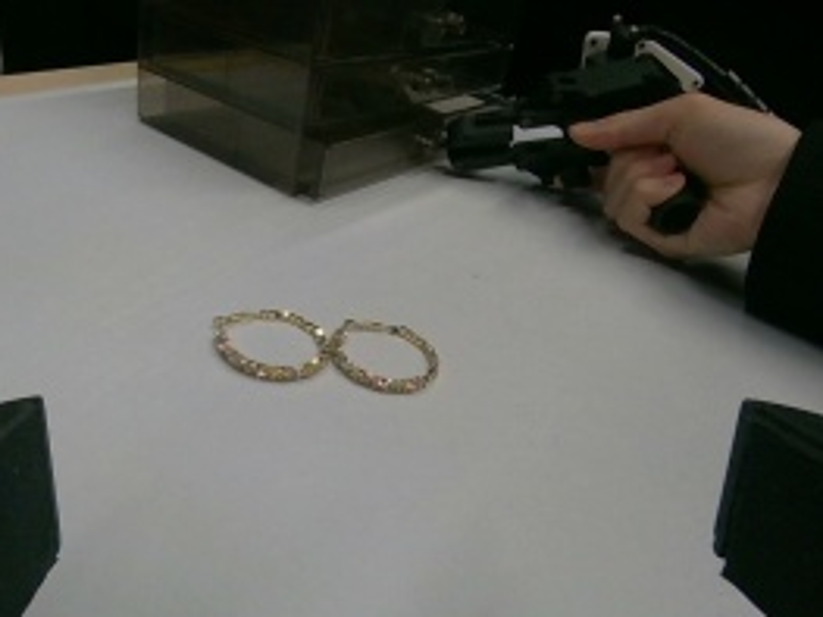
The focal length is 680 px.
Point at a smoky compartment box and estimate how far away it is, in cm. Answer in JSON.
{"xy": [314, 89], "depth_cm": 34.0}
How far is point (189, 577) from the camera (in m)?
0.177
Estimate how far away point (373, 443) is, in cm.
23.1
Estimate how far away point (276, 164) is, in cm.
37.0
